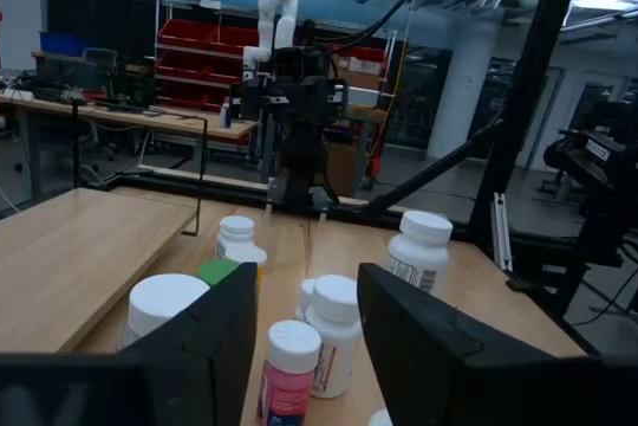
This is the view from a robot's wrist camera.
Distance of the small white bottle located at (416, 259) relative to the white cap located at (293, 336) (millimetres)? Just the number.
184
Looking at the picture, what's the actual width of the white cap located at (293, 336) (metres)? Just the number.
0.04
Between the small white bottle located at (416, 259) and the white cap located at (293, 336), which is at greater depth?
small white bottle
